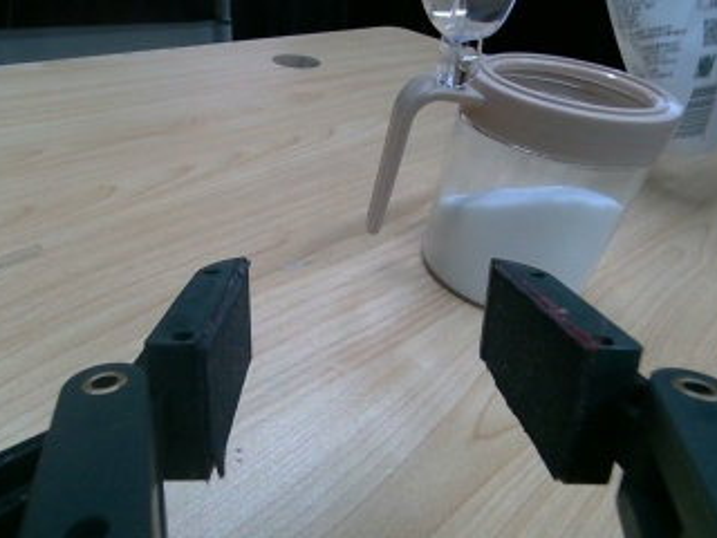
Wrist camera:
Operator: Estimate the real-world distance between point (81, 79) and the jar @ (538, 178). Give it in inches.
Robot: 14.5 inches
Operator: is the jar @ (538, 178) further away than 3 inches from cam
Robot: yes
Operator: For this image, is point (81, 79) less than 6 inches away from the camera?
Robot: no
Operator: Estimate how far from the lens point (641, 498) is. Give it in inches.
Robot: 2.7 inches
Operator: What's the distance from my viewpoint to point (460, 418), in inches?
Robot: 6.8 inches
